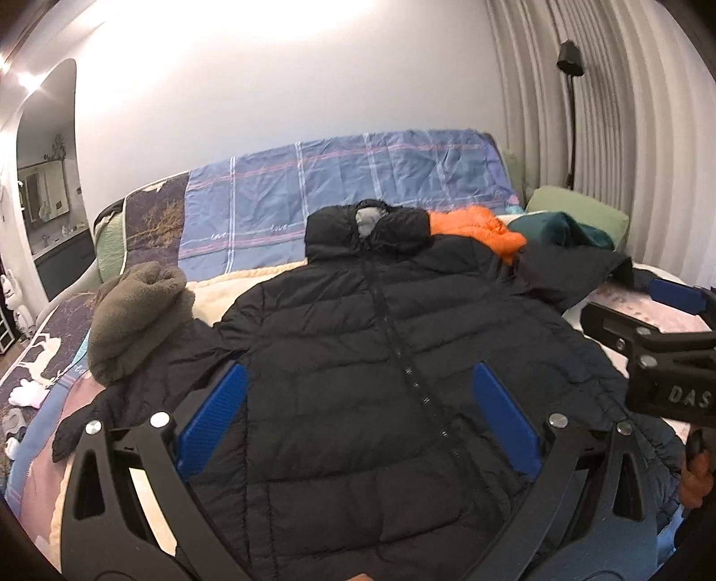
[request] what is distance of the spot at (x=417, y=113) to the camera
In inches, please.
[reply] 48.6 inches from the camera.
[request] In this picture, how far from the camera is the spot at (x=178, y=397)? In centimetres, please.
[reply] Around 26.7 centimetres.
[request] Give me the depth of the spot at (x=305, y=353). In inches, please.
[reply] Approximately 13.0 inches.
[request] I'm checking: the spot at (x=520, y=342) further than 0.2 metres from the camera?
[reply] yes
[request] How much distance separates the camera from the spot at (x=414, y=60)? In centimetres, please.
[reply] Approximately 111.3 centimetres.
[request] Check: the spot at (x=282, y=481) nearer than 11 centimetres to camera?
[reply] no
